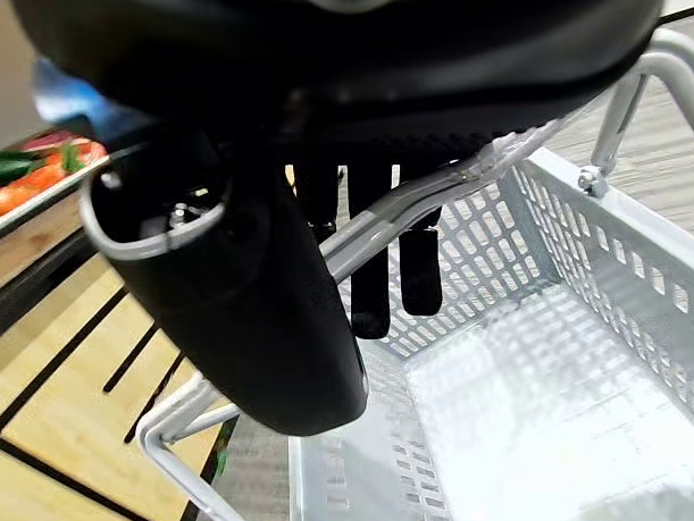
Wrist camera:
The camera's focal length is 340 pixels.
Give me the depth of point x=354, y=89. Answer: 50 millimeters
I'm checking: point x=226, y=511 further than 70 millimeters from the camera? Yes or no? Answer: Yes
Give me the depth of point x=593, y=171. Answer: 182 millimeters
